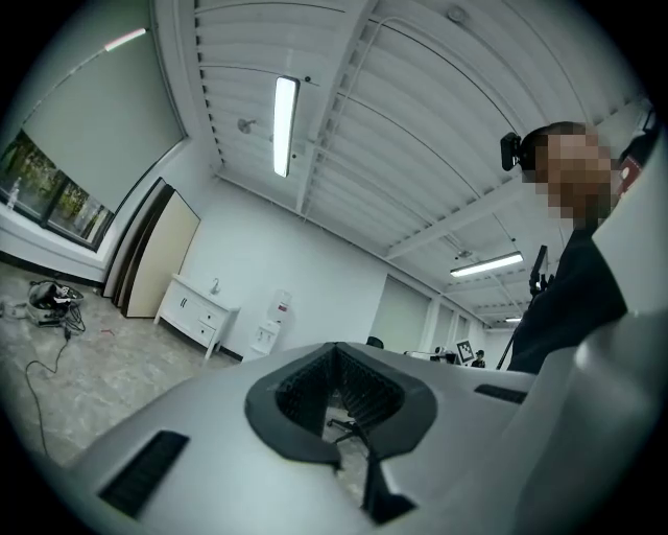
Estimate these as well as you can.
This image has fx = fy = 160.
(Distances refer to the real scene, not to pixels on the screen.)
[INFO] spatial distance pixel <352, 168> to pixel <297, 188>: 3.8 ft
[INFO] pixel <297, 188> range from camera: 8.4 ft
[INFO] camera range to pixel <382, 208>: 7.5 ft
